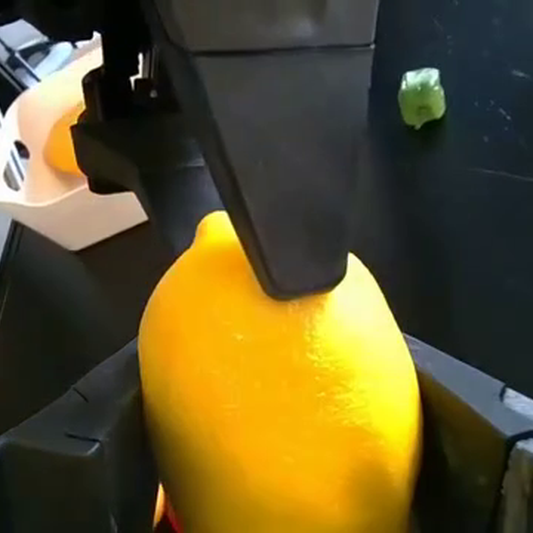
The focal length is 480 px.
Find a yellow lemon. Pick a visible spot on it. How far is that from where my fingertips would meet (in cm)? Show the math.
Where the fingertips would meet: at (287, 348), depth ≈ 10.9 cm
Yellow lemon: at (282, 385), depth ≈ 6.8 cm
Forward = object depth − fingertip depth = 6.8 − 10.9 = -4.1 cm
Right of the fingertips ≈ -0.5 cm
Down from the fingertips ≈ -0.2 cm
Distance = √(forward² + right² + down²) = √((-4.1)² + (-0.5)² + (-0.2)²) = 4.1 cm
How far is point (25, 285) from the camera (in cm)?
41.2
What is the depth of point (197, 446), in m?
0.069
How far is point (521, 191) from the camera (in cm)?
24.6
